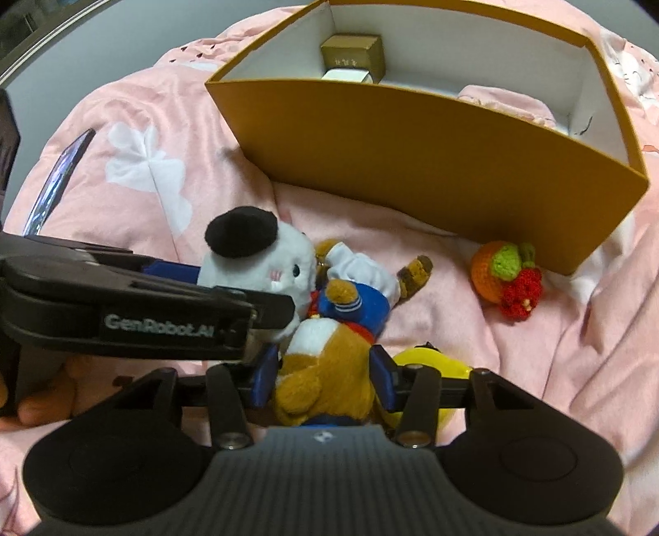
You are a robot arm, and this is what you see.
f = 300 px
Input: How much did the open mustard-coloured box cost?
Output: I can't tell from the photo.
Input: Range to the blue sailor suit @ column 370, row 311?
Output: About 17.0 cm
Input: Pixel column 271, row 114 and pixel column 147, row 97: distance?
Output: About 20.5 cm
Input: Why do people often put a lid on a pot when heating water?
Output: A lid traps heat and steam, so the water boils faster.
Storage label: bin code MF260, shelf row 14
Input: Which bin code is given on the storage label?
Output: The bin code is MF260.
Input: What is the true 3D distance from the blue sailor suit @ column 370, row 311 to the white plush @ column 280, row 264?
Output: About 5.6 cm
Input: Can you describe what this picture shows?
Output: A black gripper reaches toward a few small plush toys on pink bedding, with an open mustard-coloured box behind them and a small orange, green and red item to the right.
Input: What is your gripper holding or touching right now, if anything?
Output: It looks like plush toys between its jaws.
